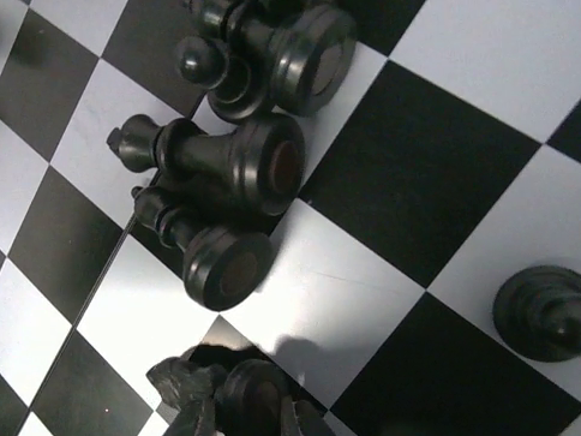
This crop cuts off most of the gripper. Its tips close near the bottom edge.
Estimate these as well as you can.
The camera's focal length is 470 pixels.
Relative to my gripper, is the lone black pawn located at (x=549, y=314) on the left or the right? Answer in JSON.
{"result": "right"}
